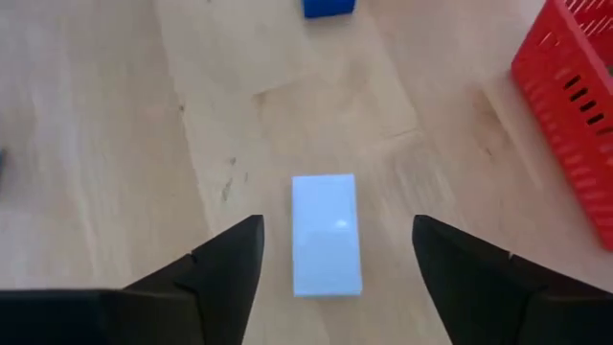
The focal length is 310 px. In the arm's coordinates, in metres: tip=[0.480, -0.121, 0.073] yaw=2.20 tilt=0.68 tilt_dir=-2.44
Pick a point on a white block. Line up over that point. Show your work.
White block: pixel (326, 235)
Where the gripper would land: (335, 241)
Offset right in the picture ≈ -0.004 m
Offset up in the picture ≈ 0.003 m
Picture right, in the arm's axes = (cos(yaw), sin(yaw)) = (cos(2.20), sin(2.20)) = (-0.589, 0.808)
Picture up, in the arm's axes = (-sin(yaw), cos(yaw)) = (-0.808, -0.589)
Move = offset right · picture right + offset up · picture up = -0.004 · (-0.589, 0.808) + 0.003 · (-0.808, -0.589) = (0.000, -0.005) m
Target = tip + move = (0.480, -0.121) + (0.000, -0.005) = (0.480, -0.126) m
Distance to move = √(0.000² + (-0.005)²) = 0.005 m
Already lined up (within 0.02 m)? 0.005 < 0.02, so yes
